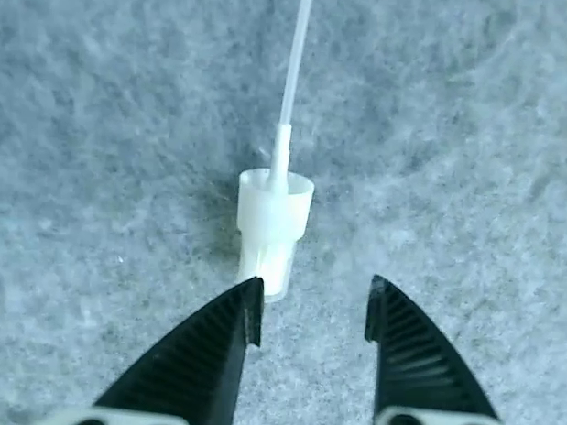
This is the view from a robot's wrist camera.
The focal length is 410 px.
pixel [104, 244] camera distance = 14.6 centimeters
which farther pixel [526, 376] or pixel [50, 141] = pixel [526, 376]
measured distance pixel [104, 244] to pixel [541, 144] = 17.1 centimeters
